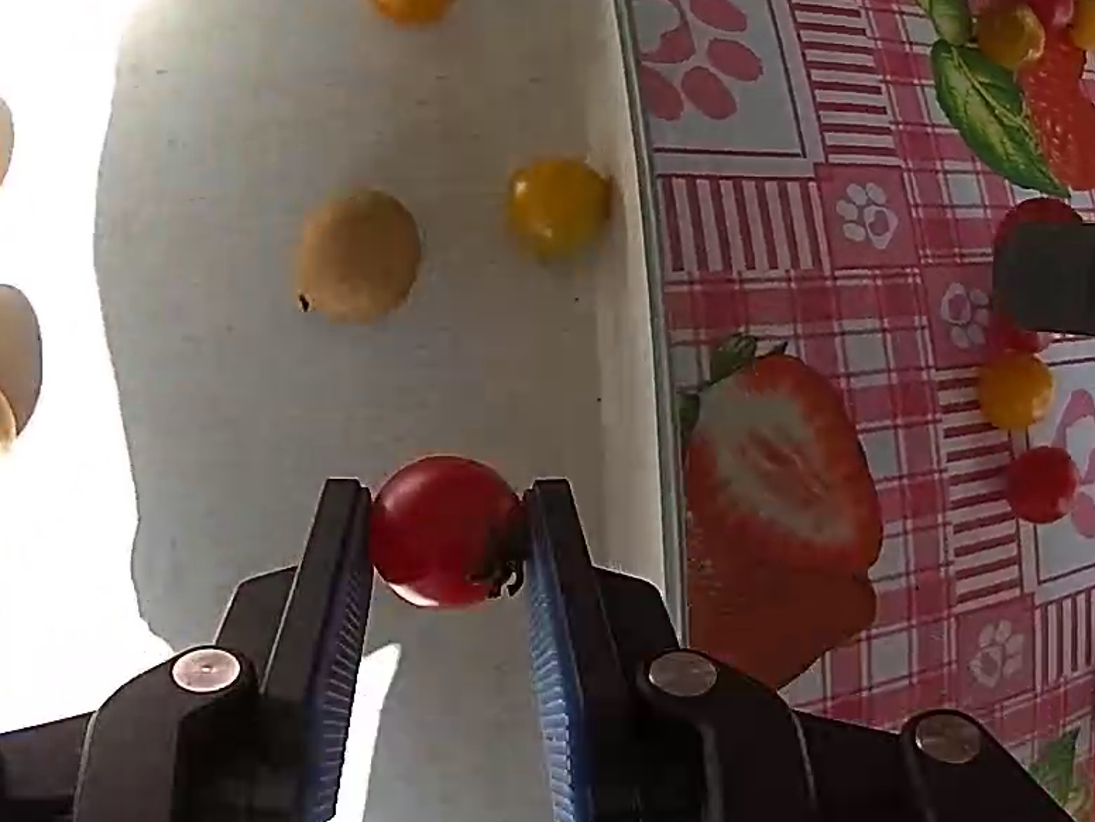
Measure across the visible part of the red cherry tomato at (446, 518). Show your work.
Real size ≈ 2.2 cm
Opposite edges: (446, 455), (446, 608)
Size in the image = 608 − 455 = 153 px
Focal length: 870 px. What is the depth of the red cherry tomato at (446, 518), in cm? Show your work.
Depth = focal length × real size / size in the image = 870 × 2.2 / 153 = 12.5 cm
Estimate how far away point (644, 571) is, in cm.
16.0
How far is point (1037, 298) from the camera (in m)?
0.14
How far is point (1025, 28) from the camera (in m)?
0.21
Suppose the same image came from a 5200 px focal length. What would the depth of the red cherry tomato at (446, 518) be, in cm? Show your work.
Depth = focal length × real size / size in the image = 5200 × 2.2 / 153 = 74.8 cm
